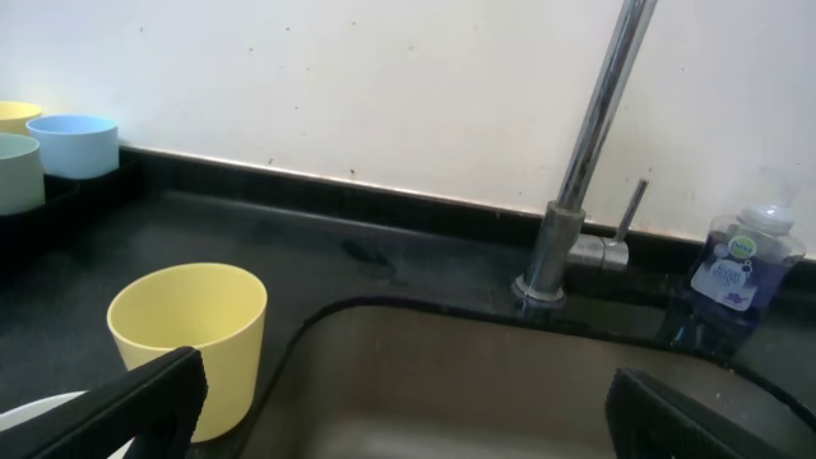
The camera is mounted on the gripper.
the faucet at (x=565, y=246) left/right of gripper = right
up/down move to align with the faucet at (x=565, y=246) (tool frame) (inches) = 4.8 down
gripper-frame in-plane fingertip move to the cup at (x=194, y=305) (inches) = 5.4 to the left / 3.5 down
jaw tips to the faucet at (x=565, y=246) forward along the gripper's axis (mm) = 275
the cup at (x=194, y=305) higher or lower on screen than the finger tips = higher
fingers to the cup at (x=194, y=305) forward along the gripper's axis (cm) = 13.8
